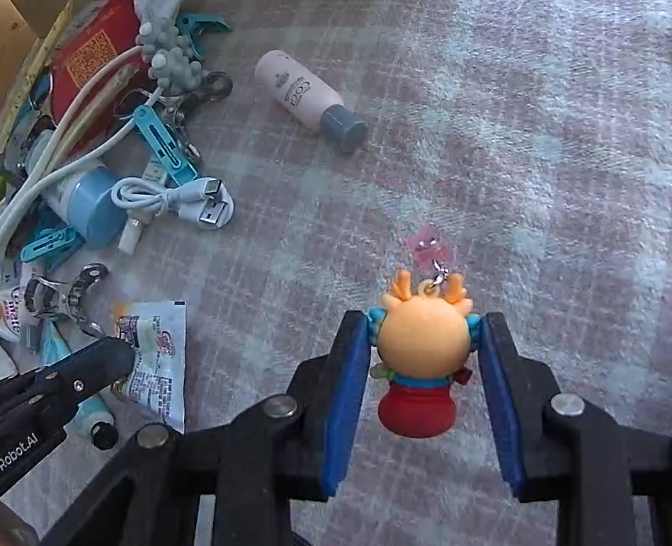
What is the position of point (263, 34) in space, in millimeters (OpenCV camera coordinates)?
(-48, -136, 227)

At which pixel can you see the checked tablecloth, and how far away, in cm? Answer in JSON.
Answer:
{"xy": [564, 107], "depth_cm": 14.8}

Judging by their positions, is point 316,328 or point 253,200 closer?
point 316,328

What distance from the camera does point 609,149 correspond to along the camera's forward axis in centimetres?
13.8

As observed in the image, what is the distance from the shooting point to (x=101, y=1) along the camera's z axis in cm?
30.2

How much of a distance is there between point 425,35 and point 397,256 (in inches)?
4.23

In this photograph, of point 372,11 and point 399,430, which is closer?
point 399,430

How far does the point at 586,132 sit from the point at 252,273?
6.07 inches

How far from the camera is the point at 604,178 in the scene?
0.138 meters

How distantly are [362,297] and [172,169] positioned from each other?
0.401 feet

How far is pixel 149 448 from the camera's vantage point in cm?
7.4

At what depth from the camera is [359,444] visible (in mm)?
162

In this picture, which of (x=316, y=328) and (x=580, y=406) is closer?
(x=580, y=406)

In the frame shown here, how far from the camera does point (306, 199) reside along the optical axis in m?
0.191

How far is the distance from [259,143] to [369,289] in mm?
95

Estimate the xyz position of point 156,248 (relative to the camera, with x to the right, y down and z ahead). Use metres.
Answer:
(-0.100, -0.010, 0.226)

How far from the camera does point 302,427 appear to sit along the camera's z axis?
83 mm

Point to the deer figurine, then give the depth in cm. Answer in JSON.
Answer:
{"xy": [423, 362], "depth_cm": 11.4}

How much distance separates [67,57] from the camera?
0.239 meters
